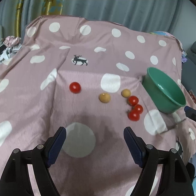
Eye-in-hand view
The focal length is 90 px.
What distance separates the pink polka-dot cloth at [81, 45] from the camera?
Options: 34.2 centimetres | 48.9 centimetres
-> 48.9 centimetres
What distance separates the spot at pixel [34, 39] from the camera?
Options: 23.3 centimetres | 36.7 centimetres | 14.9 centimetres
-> 36.7 centimetres
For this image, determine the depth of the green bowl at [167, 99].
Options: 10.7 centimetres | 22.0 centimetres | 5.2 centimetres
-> 22.0 centimetres
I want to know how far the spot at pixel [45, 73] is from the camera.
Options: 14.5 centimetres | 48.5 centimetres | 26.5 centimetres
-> 26.5 centimetres
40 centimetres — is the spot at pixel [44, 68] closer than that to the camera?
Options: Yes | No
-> Yes
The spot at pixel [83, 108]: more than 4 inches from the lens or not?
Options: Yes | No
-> Yes
